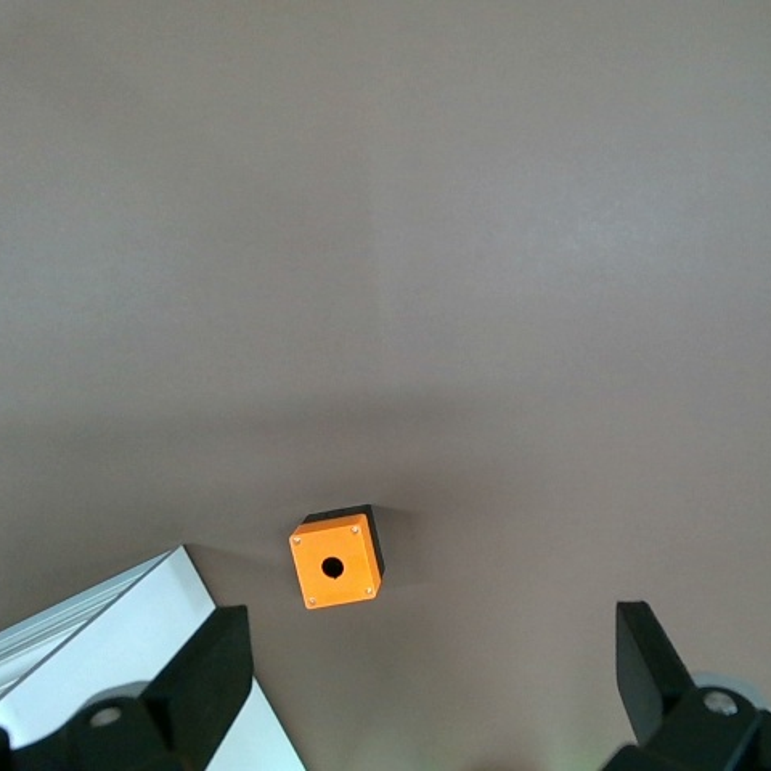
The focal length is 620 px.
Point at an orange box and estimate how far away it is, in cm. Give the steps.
Pixel: (336, 553)
Edges: (295, 566), (379, 549)
Apparent span = √((379 - 295)² + (566 - 549)²) = 86 px
True span ≈ 8.2 cm
Depth = focal length × true span / apparent span = 620 × 8.2 / 86 = 59.1 cm
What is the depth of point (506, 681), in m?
0.69
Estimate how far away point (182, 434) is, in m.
0.66
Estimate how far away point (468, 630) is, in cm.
68.1
